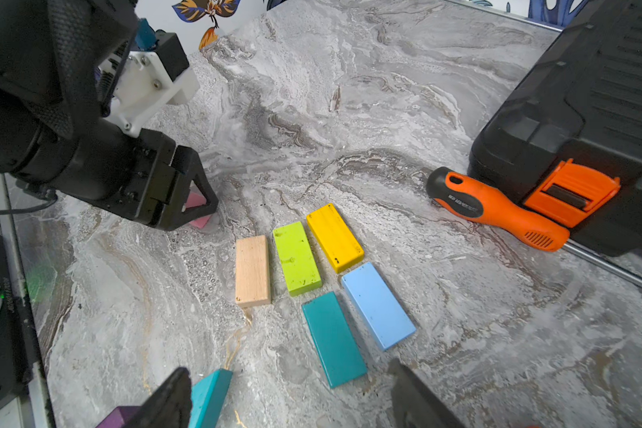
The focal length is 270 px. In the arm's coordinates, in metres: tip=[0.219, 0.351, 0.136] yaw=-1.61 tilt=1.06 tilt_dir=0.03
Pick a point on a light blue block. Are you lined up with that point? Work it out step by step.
Light blue block: pixel (376, 306)
Spot straight below the gripper: (312, 404)
Offset right in the picture ≈ 0.053 m
Offset up in the picture ≈ 0.061 m
Picture right, in the arm's axes = (cos(yaw), sin(yaw)) = (cos(-1.61), sin(-1.61)) = (-0.039, -0.999)
Picture up, in the arm's axes = (-sin(yaw), cos(yaw)) = (0.999, -0.039)
Move = offset right * picture right + offset up * picture up = 0.053 * (-0.039, -0.999) + 0.061 * (0.999, -0.039) = (0.059, -0.055) m
Goal = tip + move = (0.219, 0.351) + (0.059, -0.055) = (0.278, 0.296) m
Length of the move = sqrt(0.059^2 + (-0.055)^2) = 0.081 m
Lined up (within 0.02 m)? 0.081 >= 0.02, so no
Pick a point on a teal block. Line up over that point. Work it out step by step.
Teal block: pixel (332, 339)
Spot straight below the gripper: (312, 404)
Offset right in the picture ≈ 0.017 m
Offset up in the picture ≈ 0.039 m
Picture right, in the arm's axes = (cos(yaw), sin(yaw)) = (cos(-1.61), sin(-1.61)) = (-0.039, -0.999)
Picture up, in the arm's axes = (-sin(yaw), cos(yaw)) = (0.999, -0.039)
Move = offset right * picture right + offset up * picture up = 0.017 * (-0.039, -0.999) + 0.039 * (0.999, -0.039) = (0.038, -0.019) m
Goal = tip + move = (0.219, 0.351) + (0.038, -0.019) = (0.257, 0.332) m
Length of the move = sqrt(0.038^2 + (-0.019)^2) = 0.042 m
Already lined up (within 0.02 m)? 0.042 >= 0.02, so no
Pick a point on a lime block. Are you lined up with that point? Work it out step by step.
Lime block: pixel (297, 258)
Spot straight below the gripper: (312, 404)
Offset right in the picture ≈ -0.010 m
Offset up in the picture ≈ 0.104 m
Picture right, in the arm's axes = (cos(yaw), sin(yaw)) = (cos(-1.61), sin(-1.61)) = (-0.039, -0.999)
Picture up, in the arm's axes = (-sin(yaw), cos(yaw)) = (0.999, -0.039)
Move = offset right * picture right + offset up * picture up = -0.010 * (-0.039, -0.999) + 0.104 * (0.999, -0.039) = (0.104, 0.006) m
Goal = tip + move = (0.219, 0.351) + (0.104, 0.006) = (0.323, 0.357) m
Length of the move = sqrt(0.104^2 + 0.006^2) = 0.104 m
Lined up (within 0.02 m)? 0.104 >= 0.02, so no
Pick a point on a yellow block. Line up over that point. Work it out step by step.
Yellow block: pixel (334, 237)
Spot straight below the gripper: (312, 404)
Offset right in the picture ≈ 0.024 m
Offset up in the picture ≈ 0.122 m
Picture right, in the arm's axes = (cos(yaw), sin(yaw)) = (cos(-1.61), sin(-1.61)) = (-0.039, -0.999)
Picture up, in the arm's axes = (-sin(yaw), cos(yaw)) = (0.999, -0.039)
Move = offset right * picture right + offset up * picture up = 0.024 * (-0.039, -0.999) + 0.122 * (0.999, -0.039) = (0.121, -0.029) m
Goal = tip + move = (0.219, 0.351) + (0.121, -0.029) = (0.340, 0.322) m
Length of the move = sqrt(0.121^2 + (-0.029)^2) = 0.124 m
Already lined up (within 0.02 m)? 0.124 >= 0.02, so no
